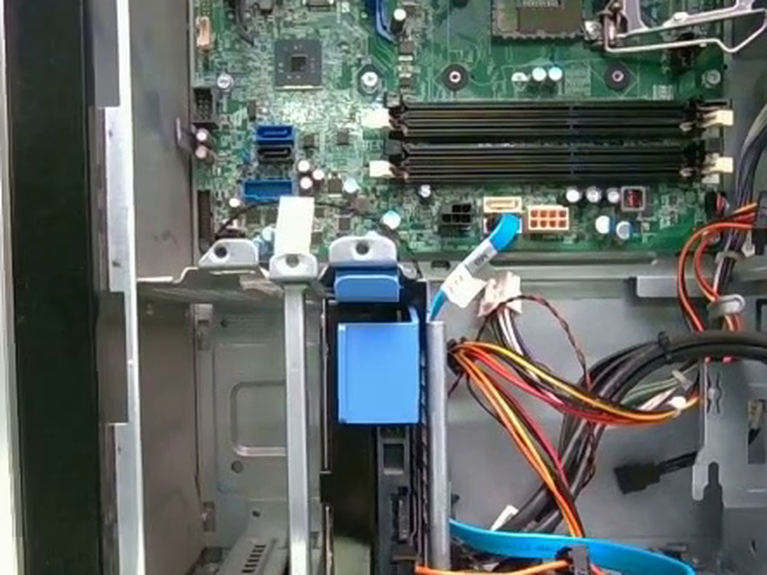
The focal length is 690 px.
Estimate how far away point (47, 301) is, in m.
0.160
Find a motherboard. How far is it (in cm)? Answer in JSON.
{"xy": [418, 80], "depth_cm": 31.5}
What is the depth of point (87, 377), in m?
0.161
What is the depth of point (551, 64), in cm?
31.5
